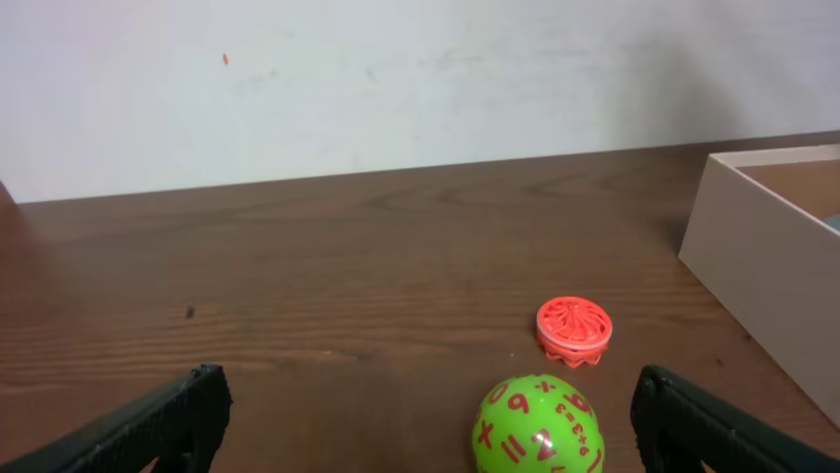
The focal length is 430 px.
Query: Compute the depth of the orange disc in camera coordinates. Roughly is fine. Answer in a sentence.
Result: The image puts the orange disc at a depth of 303 mm.
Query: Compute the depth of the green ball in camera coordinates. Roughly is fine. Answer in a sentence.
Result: The image puts the green ball at a depth of 196 mm.
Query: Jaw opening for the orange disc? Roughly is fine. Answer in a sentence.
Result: Side to side, the width of the orange disc is about 49 mm.
